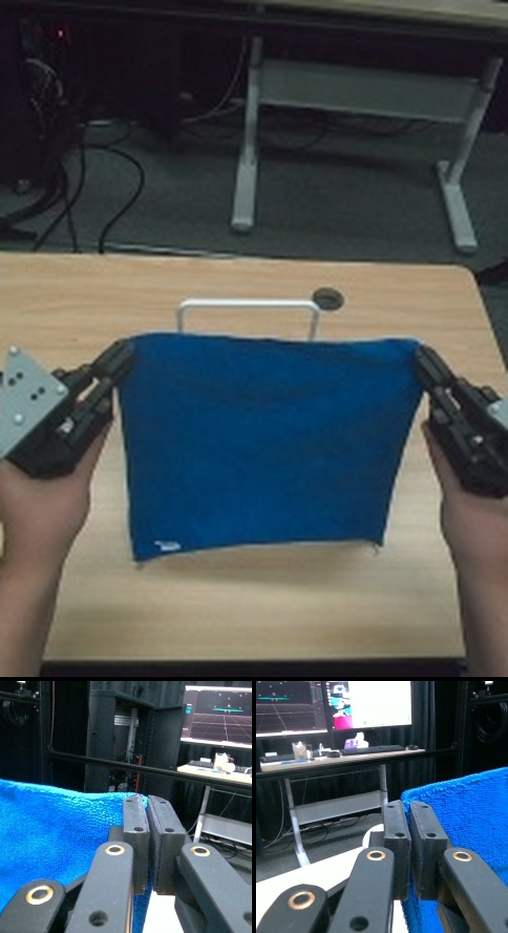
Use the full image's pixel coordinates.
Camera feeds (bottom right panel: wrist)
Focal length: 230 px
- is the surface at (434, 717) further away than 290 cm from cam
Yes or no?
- no
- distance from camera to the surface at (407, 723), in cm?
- Depth: 173.6 cm.
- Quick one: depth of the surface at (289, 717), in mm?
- Somewhere near 1453 mm.
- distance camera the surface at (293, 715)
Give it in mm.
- 1464 mm, roughly.
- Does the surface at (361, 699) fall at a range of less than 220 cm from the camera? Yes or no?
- yes
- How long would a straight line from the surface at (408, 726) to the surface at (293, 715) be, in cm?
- That's roughly 83.3 cm.
